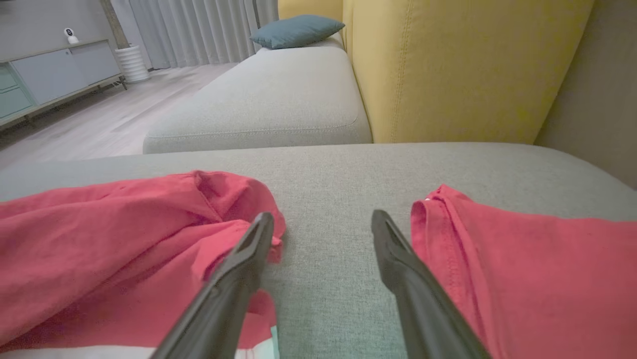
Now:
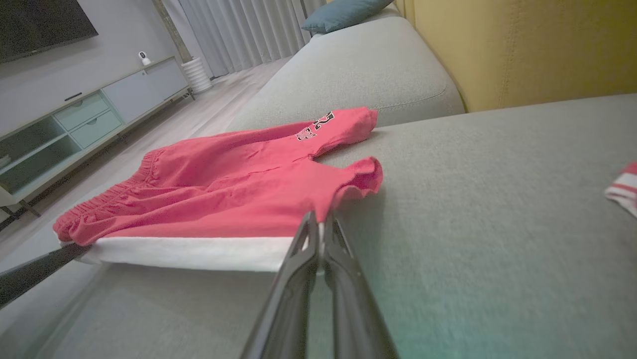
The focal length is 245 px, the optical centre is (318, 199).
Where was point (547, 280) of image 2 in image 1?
[354, 268]
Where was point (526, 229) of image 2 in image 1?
[354, 233]
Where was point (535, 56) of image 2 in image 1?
[415, 105]
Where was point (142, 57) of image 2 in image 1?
[68, 34]
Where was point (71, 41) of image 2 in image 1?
out of view
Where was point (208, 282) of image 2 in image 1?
hidden
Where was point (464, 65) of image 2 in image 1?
[372, 103]
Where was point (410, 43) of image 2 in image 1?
[339, 75]
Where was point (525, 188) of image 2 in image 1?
[366, 204]
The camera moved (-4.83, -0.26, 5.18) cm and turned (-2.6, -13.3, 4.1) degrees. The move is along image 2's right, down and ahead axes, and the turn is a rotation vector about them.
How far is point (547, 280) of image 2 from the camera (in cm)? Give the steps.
Match in image 1: (354, 268)
Lens distortion: too large to triangulate
Estimated depth ≈ 12.5 cm
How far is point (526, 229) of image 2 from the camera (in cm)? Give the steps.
Match in image 1: (354, 233)
Lens distortion: small
Without the rotation = (354, 233) rotated by (2.6, 13.3, -4.1) degrees = (417, 219)
Disparity in x = 417 - 526 = -109 px
Pixels from centre = 417 - 318 = 99 px
Depth = (focal length * move right - pixels from centre * move ahead) / disparity = (245 * (-4.83) - 99 * 5.18) / (-109) = (-1183.35 - 512.82) / (-109) = -1696.17 / (-109) = 15.6 cm
